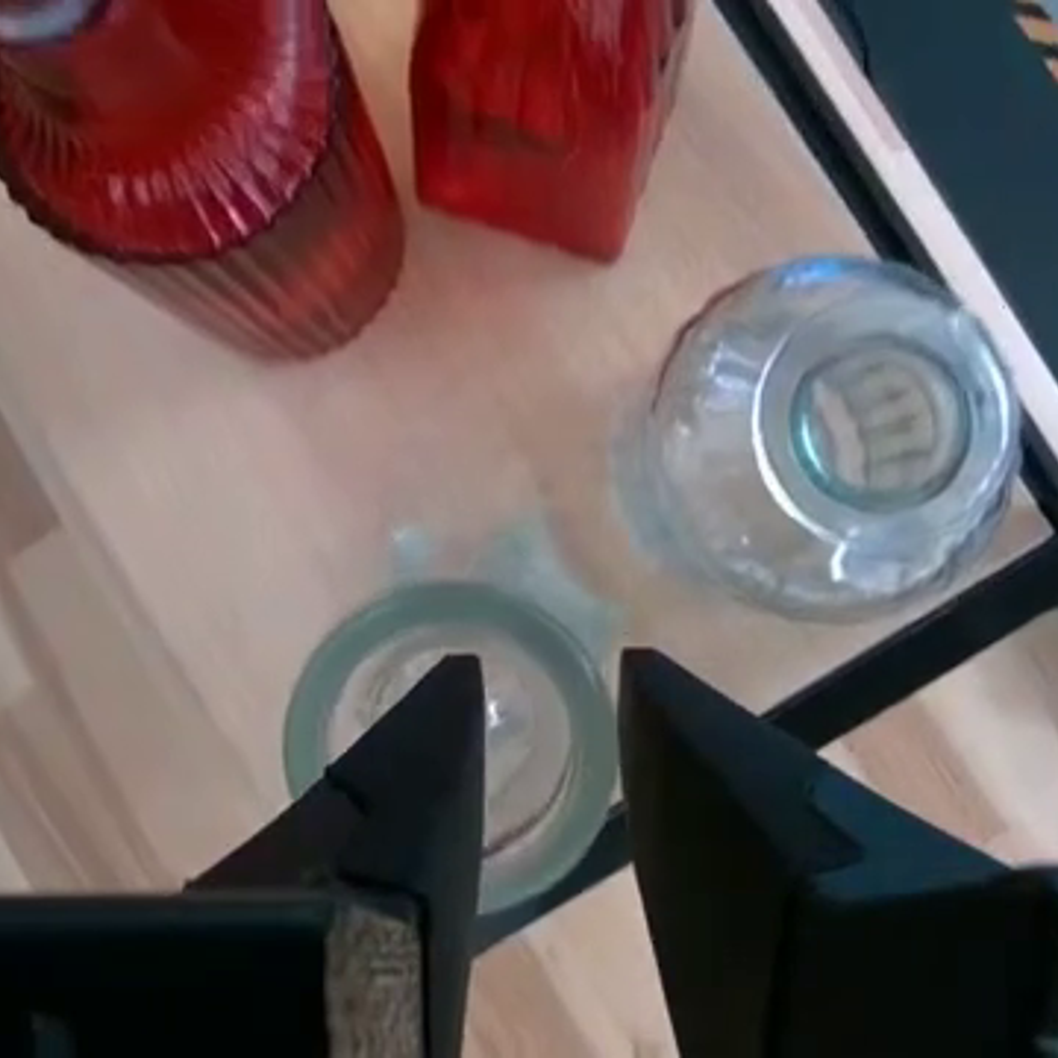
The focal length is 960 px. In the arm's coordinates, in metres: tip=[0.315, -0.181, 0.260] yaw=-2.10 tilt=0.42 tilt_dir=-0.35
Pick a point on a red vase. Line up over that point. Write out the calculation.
Red vase: pixel (542, 74)
Going straight down, the gripper lands at: (540, 616)
Gap right in the picture ≈ -0.001 m
Gap up in the picture ≈ 0.098 m
Picture right, in the arm's axes = (cos(yaw), sin(yaw)) = (cos(-2.10), sin(-2.10)) = (-0.505, -0.863)
Picture up, in the arm's axes = (-sin(yaw), cos(yaw)) = (0.863, -0.505)
Move = gap right × picture right + gap up × picture up = -0.001 × (-0.505, -0.863) + 0.098 × (0.863, -0.505) = (0.085, -0.049) m
Goal = tip + move = (0.315, -0.181) + (0.085, -0.049) = (0.400, -0.230) m
Distance to move = √(0.085² + (-0.049)²) = 0.098 m
Already lined up (within 0.02 m)? 0.098 ≥ 0.02, so no
